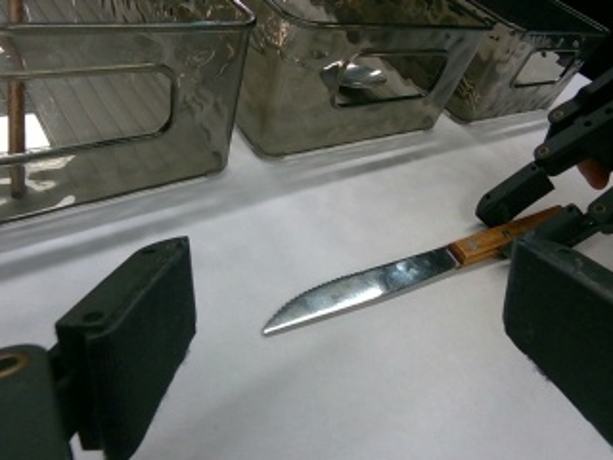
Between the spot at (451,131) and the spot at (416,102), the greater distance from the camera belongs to the spot at (451,131).
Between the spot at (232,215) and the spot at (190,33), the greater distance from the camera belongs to the spot at (232,215).
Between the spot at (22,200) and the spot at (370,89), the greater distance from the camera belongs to the spot at (370,89).
